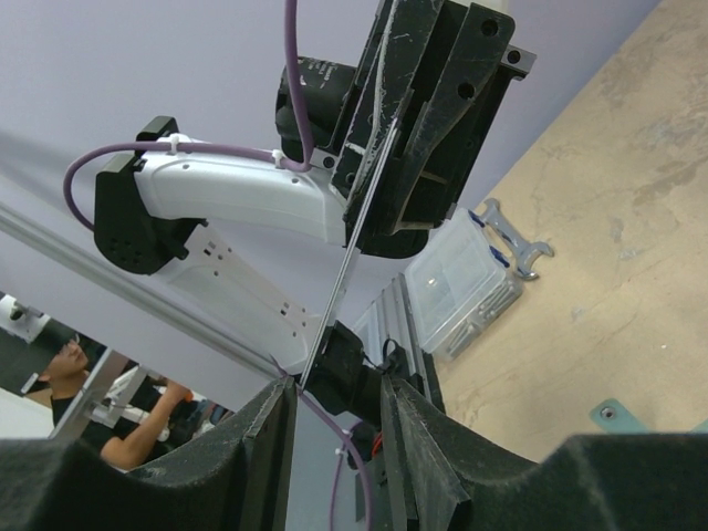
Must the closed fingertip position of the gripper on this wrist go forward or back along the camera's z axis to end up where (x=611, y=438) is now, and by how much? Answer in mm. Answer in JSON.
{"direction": "back", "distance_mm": 111}

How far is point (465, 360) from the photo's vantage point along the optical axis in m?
0.568

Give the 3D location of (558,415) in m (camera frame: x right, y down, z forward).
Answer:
(0.173, 0.127, 0.407)

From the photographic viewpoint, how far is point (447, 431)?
8.9 cm

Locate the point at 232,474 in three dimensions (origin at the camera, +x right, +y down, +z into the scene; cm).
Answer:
(-1.9, 3.3, 7.6)

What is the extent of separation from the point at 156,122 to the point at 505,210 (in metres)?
0.470

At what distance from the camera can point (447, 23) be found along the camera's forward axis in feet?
0.713

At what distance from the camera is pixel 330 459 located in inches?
27.50

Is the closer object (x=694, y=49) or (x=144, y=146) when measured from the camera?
(x=144, y=146)

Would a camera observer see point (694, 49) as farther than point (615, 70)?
No

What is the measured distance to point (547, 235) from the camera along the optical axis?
566 mm

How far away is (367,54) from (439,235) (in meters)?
0.495

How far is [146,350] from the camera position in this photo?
3.672 feet

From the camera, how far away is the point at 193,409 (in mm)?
1716

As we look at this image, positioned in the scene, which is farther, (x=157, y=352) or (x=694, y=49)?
(x=157, y=352)

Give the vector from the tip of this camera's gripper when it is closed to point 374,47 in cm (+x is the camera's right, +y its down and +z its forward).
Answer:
(1.5, -14.3, 8.7)

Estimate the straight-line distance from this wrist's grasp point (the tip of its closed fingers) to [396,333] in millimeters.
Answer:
608

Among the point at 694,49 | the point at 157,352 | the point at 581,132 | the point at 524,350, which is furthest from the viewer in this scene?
the point at 157,352

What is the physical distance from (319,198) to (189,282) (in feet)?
0.639

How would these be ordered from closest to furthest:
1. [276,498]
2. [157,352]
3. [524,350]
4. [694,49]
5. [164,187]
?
[276,498]
[164,187]
[524,350]
[694,49]
[157,352]

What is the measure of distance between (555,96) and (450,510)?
30.61 inches

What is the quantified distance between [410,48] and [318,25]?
0.551m

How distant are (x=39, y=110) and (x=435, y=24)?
808mm

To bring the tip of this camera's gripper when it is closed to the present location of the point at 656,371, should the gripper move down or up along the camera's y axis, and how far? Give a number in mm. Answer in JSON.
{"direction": "down", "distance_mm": 40}

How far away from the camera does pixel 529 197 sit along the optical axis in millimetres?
649

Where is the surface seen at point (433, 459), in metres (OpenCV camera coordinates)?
(0.013, 0.032, 0.080)

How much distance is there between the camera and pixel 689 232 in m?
0.399
